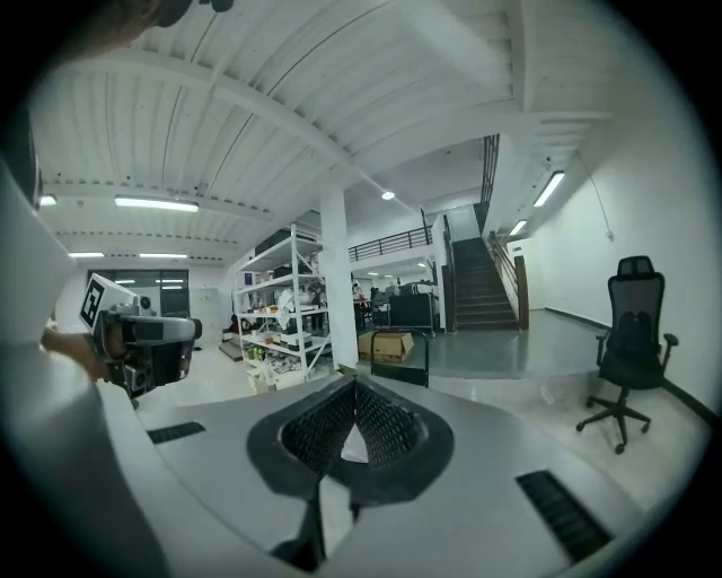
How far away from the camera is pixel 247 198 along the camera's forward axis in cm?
231.2

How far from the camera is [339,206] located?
2.159 m

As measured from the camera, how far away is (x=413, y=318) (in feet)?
10.006

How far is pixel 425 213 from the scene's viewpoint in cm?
781.2

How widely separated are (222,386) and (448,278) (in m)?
4.230

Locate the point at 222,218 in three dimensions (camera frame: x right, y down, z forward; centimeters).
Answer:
(-269.5, -142.6, 270.4)

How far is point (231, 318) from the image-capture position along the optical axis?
16.819 ft

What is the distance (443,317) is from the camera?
310.3cm

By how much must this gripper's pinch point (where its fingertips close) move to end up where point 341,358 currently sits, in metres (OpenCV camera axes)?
(-0.218, 0.777, 1.909)

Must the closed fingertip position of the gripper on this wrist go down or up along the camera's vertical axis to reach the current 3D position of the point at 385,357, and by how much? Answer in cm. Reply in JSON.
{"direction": "down", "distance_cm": 78.2}

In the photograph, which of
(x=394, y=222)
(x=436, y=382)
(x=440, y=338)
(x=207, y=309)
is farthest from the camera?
(x=394, y=222)

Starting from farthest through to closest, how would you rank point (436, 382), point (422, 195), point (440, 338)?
point (422, 195) → point (440, 338) → point (436, 382)

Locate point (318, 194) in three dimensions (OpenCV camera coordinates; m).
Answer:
(-0.597, -1.402, 2.278)

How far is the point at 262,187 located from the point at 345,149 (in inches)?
54.61

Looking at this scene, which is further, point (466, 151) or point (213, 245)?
point (466, 151)

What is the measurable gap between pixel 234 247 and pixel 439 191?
7483 mm

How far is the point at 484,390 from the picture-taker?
49.12 inches

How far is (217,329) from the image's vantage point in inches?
179.90

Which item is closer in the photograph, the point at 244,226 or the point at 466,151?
the point at 244,226

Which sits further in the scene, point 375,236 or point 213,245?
point 375,236

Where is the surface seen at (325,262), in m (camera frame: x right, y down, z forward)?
(-0.431, -0.357, 2.122)

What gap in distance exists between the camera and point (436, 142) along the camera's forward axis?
1.382 metres

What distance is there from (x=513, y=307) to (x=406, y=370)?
10.026ft

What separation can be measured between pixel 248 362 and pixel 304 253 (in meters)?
2.458

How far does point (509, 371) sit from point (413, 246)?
689.2 centimetres

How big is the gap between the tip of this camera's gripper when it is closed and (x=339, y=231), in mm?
2195

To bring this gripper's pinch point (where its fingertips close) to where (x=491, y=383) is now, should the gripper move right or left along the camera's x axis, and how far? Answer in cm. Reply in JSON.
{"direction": "right", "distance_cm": 120.3}
